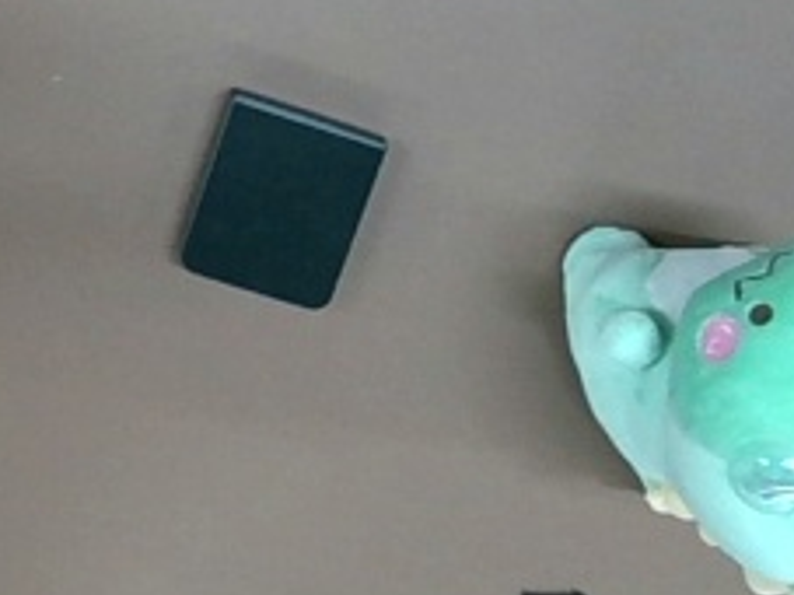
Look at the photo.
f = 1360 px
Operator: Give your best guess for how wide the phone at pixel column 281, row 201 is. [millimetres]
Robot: Approximately 74 mm.
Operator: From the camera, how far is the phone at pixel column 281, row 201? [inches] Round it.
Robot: Approximately 24 in.
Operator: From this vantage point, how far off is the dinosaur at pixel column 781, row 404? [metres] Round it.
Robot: Approximately 0.45 m.
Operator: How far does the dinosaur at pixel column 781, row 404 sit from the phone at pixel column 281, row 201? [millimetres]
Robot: Approximately 225 mm.
